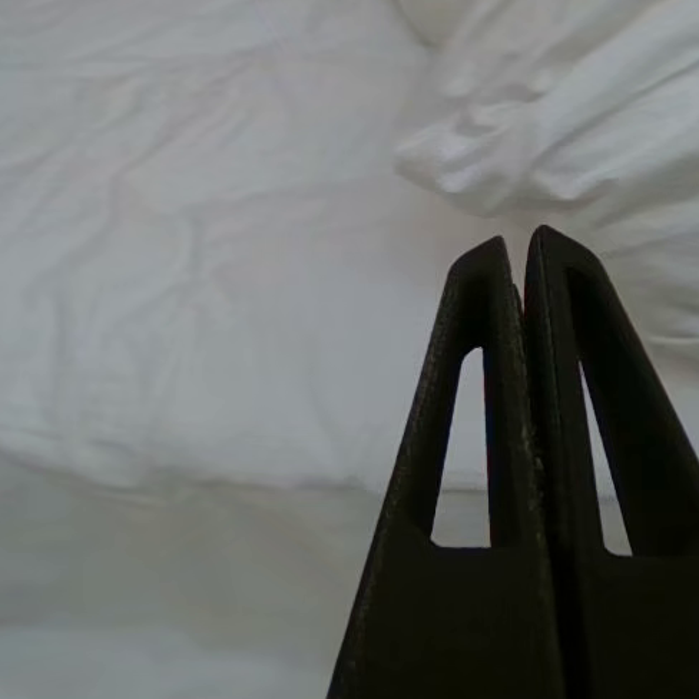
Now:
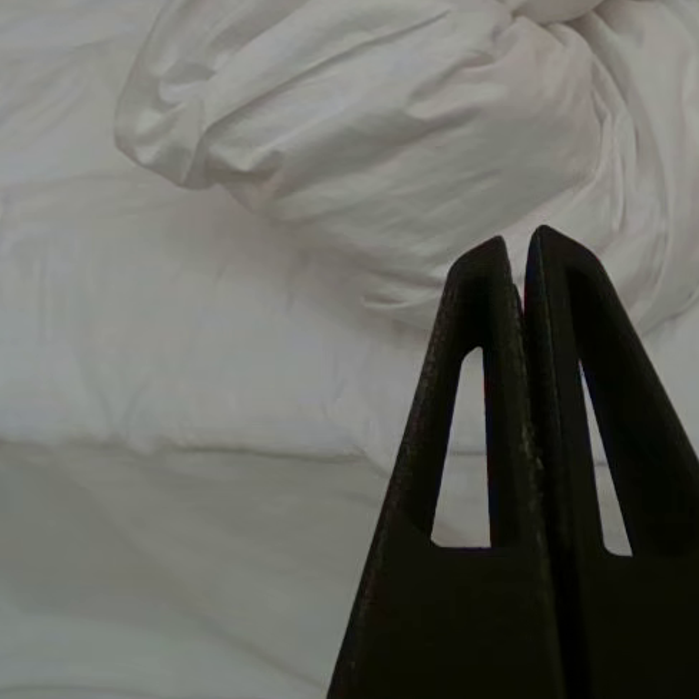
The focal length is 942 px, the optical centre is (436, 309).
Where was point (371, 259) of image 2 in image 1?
[685, 294]
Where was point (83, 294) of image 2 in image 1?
[303, 323]
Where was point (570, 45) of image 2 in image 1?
out of view
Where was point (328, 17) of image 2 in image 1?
[665, 32]
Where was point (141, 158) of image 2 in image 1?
[444, 186]
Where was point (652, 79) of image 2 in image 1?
out of view
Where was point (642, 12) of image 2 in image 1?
out of view
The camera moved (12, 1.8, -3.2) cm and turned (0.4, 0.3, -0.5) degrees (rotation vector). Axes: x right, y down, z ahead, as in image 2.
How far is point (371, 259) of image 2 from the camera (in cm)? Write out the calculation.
Same point in image 1: (685, 294)
Lens distortion: small
Without the rotation = (685, 294) rotated by (-0.4, -0.3, 0.5) degrees = (680, 303)
Disparity in x = 680 − 371 = 309 px
Pixels from centre = 680 − 436 = 244 px
Depth = (focal length × move right − pixels from centre × move ahead) ÷ disparity = (942 × 12 − 244 × (-3.2)) ÷ 309 = (11304 − (-780.8)) ÷ 309 = 12084.8 ÷ 309 = 39.1 cm
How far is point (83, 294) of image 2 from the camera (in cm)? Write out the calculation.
Same point in image 1: (303, 323)
Lens distortion: small
Without the rotation = (303, 323) rotated by (-0.4, -0.3, 0.5) degrees = (298, 328)
Disparity in x = 298 − 83 = 215 px
Pixels from centre = 298 − 436 = -138 px
Depth = (focal length × move right − pixels from centre × move ahead) ÷ disparity = (942 × 12 − (-138) × (-3.2)) ÷ 215 = (11304 − 441.6) ÷ 215 = 10862.4 ÷ 215 = 50.5 cm
